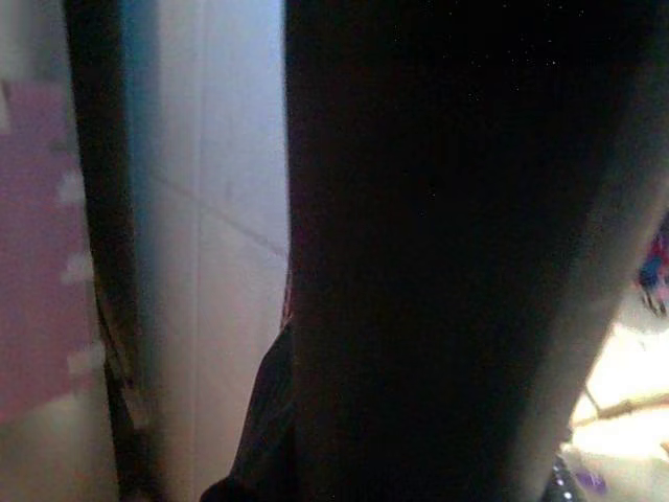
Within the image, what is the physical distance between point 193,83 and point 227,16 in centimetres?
9.2

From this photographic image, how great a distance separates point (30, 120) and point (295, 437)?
0.501 m

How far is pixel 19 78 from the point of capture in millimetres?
408

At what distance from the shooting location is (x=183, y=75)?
1.596 feet

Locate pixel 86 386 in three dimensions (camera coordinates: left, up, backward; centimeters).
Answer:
(35.0, -19.5, -58.8)

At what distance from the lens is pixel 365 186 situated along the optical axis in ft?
0.146

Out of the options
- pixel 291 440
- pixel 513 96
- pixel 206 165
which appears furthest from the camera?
pixel 206 165

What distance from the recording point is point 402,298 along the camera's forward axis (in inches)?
1.87

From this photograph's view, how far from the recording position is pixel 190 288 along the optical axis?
0.566 metres

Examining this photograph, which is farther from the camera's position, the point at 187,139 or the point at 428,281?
the point at 187,139

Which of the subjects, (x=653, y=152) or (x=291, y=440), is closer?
(x=653, y=152)

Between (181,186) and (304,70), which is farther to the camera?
(181,186)

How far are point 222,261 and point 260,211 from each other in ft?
0.347

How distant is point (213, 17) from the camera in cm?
42.6

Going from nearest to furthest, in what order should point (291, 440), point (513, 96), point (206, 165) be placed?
1. point (513, 96)
2. point (291, 440)
3. point (206, 165)

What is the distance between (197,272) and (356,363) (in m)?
0.527

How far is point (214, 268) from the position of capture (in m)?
0.514

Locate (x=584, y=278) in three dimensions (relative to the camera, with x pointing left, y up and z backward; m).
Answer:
(-0.028, -0.003, -0.047)

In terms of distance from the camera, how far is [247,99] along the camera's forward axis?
41.5 cm

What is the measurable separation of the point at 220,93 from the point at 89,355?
399mm

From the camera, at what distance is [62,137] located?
45.3cm

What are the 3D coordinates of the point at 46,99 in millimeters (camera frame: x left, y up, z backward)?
(298, 152, -430)

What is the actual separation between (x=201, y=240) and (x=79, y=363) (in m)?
0.248
